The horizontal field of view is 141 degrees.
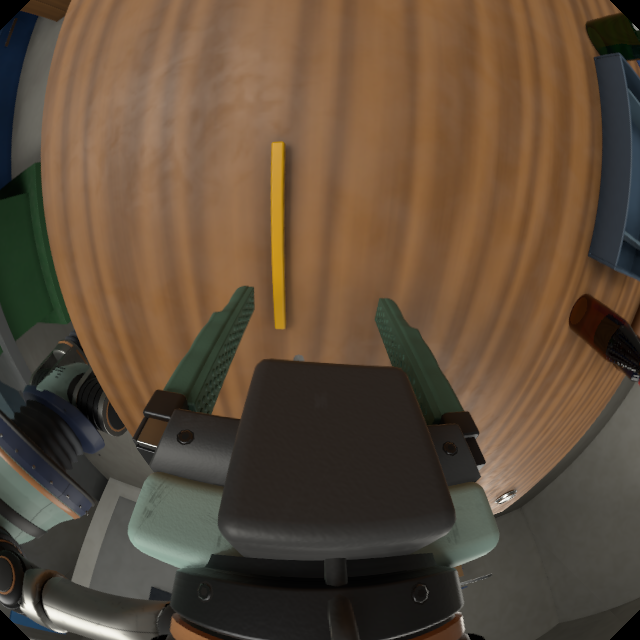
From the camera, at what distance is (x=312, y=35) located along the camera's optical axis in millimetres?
116

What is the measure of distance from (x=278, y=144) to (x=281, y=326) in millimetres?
153

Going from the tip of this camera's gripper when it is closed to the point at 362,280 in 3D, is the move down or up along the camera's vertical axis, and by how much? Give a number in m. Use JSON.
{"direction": "up", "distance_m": 0.024}

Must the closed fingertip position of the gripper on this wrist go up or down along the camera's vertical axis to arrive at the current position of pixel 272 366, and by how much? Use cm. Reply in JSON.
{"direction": "down", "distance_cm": 2.0}

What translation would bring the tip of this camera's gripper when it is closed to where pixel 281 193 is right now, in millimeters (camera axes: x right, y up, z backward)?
(-26, 84, -9)

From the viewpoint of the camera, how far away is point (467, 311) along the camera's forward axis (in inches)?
9.45

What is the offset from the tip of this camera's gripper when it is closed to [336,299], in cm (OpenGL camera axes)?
(1.7, 0.7, -6.4)

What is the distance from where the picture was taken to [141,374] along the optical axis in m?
0.28

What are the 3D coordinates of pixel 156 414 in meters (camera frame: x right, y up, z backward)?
(-0.050, -0.029, -0.065)

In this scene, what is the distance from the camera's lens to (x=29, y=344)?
1363 millimetres

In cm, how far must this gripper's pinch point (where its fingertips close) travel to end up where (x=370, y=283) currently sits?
7.7

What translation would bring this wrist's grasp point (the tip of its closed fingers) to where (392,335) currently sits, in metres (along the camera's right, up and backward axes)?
(0.041, -0.019, 0.034)

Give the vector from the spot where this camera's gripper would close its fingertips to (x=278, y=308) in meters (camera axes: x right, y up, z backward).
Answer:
(-0.034, -0.001, -0.056)

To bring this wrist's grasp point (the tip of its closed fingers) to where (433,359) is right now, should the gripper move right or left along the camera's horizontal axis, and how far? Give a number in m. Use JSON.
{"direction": "right", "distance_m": 0.054}

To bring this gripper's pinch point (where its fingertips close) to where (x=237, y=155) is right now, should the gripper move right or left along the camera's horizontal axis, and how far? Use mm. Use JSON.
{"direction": "left", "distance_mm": 62}

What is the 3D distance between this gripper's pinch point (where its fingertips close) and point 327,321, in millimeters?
76

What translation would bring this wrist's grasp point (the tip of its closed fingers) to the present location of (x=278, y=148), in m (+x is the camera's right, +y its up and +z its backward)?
(-0.028, 0.114, 0.008)

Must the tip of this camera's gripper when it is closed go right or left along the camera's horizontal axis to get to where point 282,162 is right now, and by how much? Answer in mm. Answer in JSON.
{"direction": "left", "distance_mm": 25}
